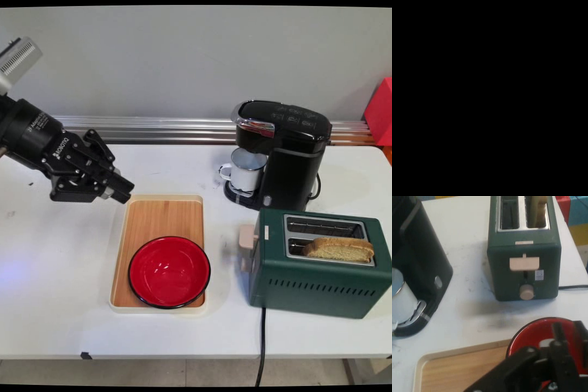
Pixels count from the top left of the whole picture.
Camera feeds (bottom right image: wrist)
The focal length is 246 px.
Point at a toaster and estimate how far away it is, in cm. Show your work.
Location: (523, 253)
Edges: (487, 248), (561, 248)
Size in the image = 561 - 487 = 74 px
True size ≈ 12.4 cm
Depth = focal length · true size / size in the image = 246 · 12.4 / 74 = 41.2 cm
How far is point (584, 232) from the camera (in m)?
1.340
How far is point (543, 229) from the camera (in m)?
0.431
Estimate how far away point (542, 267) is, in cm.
44.5
